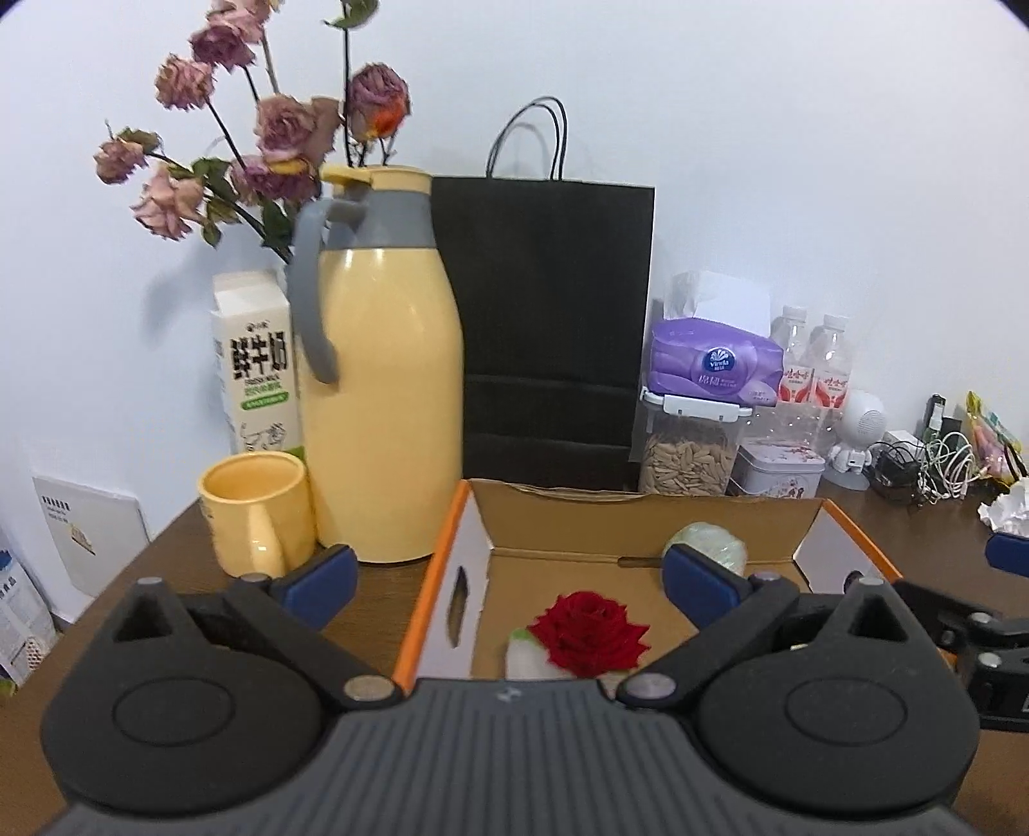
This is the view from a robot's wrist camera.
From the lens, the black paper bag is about 0.447m away.
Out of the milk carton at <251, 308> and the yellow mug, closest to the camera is the yellow mug.
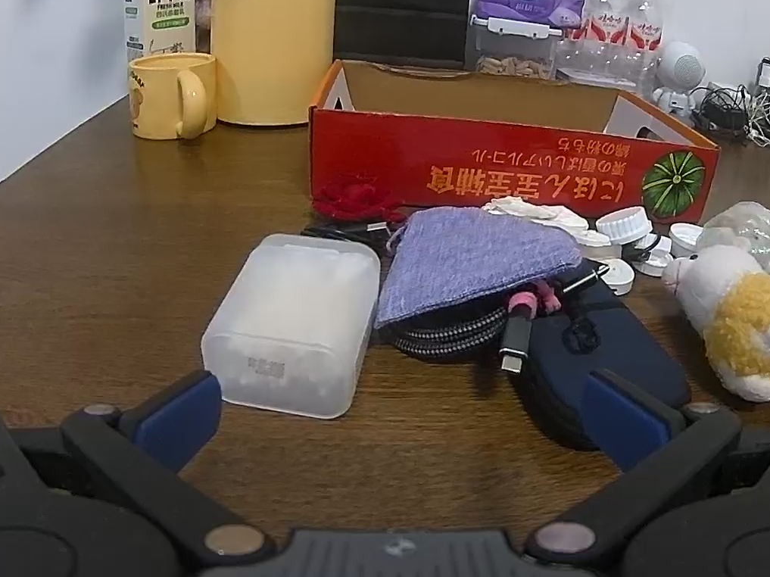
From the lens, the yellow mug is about 0.519m away.
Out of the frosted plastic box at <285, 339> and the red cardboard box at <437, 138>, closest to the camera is the frosted plastic box.
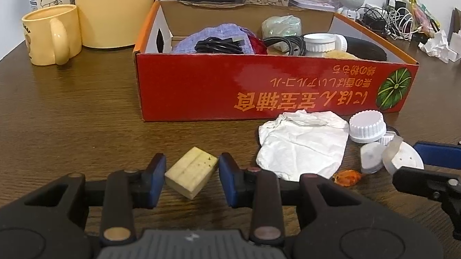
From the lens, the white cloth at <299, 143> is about 0.208m away.
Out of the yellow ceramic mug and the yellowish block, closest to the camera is the yellowish block.
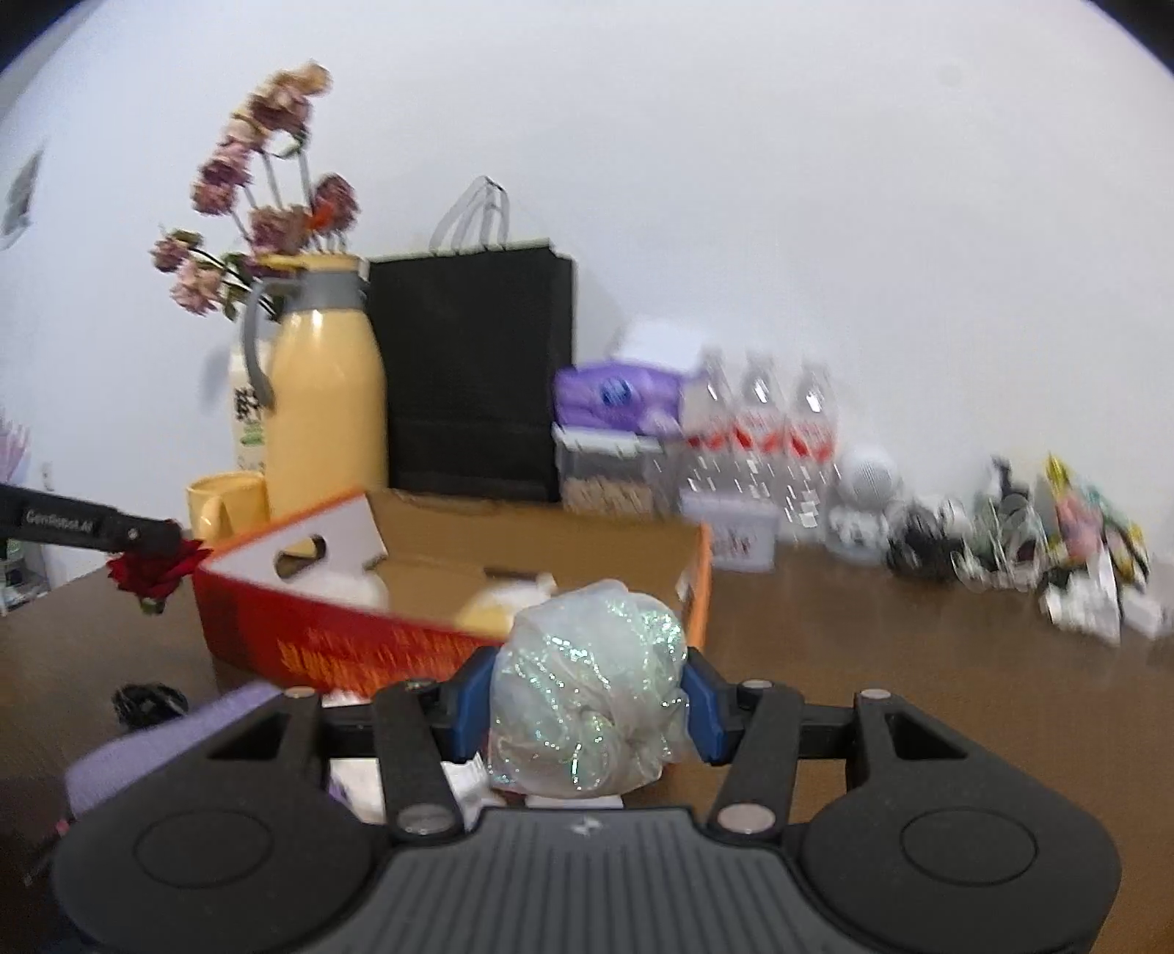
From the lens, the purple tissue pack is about 0.532m away.
